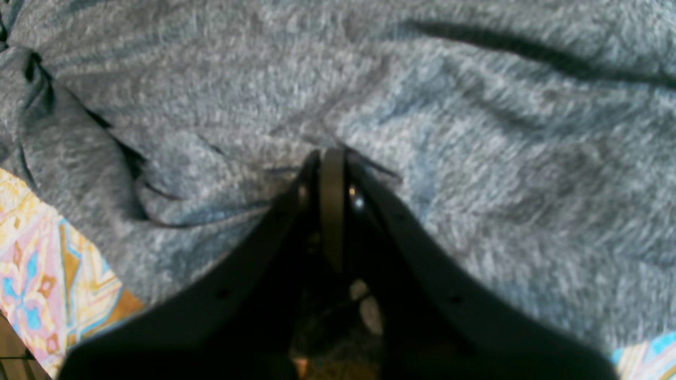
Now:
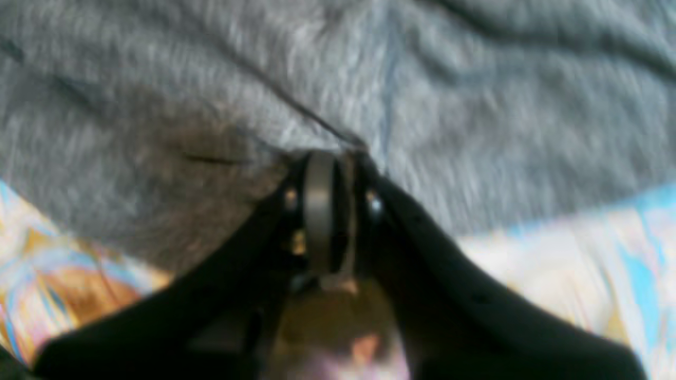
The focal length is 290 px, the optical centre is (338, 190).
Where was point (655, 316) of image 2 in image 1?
out of view
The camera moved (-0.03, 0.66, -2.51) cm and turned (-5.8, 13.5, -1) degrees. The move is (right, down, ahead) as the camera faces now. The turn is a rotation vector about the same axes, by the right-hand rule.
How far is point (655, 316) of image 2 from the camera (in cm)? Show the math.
Same point in image 1: out of view, so can't triangulate
Depth by eye ~ 11.6 cm
